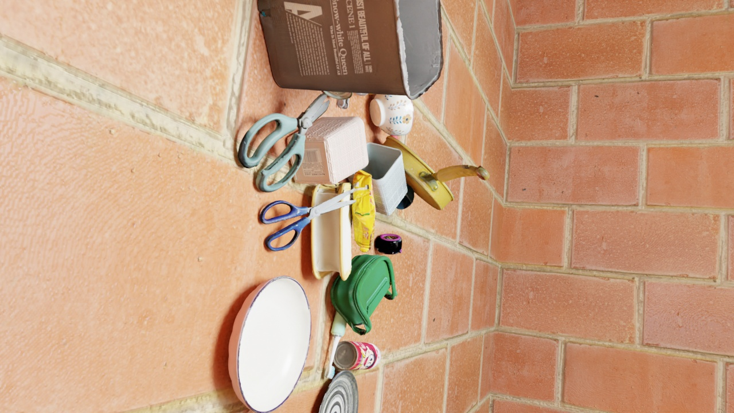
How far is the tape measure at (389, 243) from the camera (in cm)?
117.2
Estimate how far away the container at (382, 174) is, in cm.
104.1
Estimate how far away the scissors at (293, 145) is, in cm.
74.0
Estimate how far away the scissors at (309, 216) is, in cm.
80.8
